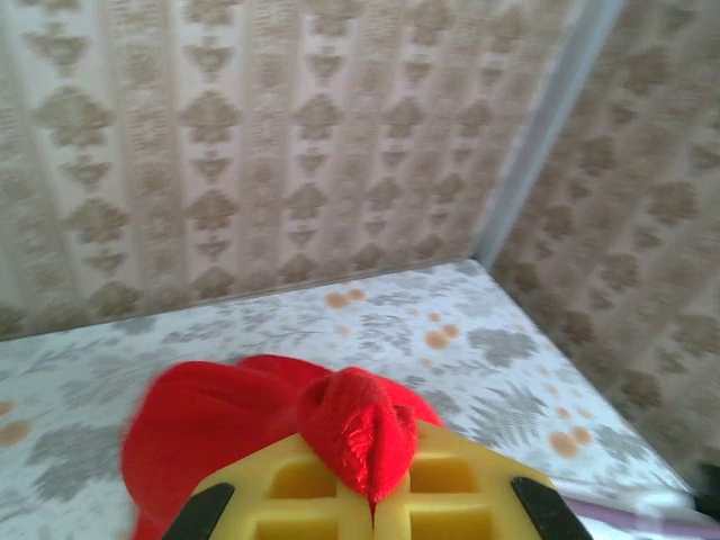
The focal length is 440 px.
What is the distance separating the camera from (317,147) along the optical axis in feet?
2.047

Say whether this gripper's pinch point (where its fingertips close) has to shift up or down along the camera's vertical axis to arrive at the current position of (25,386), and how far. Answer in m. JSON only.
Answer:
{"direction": "down", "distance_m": 0.107}

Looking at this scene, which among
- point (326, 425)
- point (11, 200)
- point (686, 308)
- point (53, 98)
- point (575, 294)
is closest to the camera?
point (326, 425)

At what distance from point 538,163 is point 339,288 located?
0.435m

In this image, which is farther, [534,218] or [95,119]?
[534,218]

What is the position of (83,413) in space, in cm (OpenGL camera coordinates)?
(-33.7, -17.2, -52.2)

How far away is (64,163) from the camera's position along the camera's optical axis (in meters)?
0.487

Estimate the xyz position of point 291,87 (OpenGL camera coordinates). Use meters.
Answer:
(-0.091, 0.231, -0.549)

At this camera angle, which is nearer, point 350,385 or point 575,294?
point 350,385

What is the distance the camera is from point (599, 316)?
2.480 ft

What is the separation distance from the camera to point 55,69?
0.429 m

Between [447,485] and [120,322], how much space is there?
2.195ft

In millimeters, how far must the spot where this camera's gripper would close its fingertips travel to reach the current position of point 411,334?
646

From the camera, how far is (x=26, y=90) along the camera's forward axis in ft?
1.411

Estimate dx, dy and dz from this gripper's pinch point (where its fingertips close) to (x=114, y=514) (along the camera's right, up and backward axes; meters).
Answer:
(-0.261, -0.219, -0.356)

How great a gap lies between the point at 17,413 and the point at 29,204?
0.244 m

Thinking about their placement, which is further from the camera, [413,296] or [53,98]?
[413,296]

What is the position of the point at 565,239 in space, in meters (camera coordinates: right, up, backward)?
(0.365, 0.057, -0.790)

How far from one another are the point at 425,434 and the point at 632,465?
0.708 meters

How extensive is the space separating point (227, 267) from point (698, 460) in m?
0.772

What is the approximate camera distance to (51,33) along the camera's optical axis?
0.411m

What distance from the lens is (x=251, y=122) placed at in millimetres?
556

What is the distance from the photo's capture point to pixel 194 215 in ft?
1.981

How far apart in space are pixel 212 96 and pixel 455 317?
52.4 cm

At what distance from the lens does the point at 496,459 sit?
0.069m

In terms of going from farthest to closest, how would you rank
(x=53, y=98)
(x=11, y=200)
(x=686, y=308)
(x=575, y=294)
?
(x=575, y=294)
(x=686, y=308)
(x=11, y=200)
(x=53, y=98)

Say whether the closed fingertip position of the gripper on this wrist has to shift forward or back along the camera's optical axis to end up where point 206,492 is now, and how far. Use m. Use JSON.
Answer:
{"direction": "back", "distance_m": 0.032}
